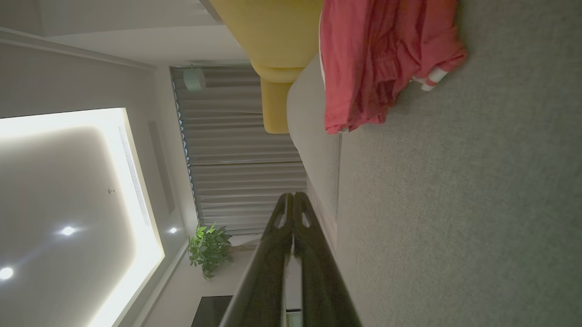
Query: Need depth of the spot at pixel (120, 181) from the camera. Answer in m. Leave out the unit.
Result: 2.74
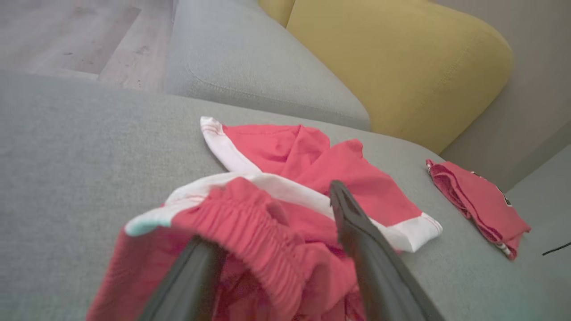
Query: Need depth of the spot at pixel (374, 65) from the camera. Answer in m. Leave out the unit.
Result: 0.73
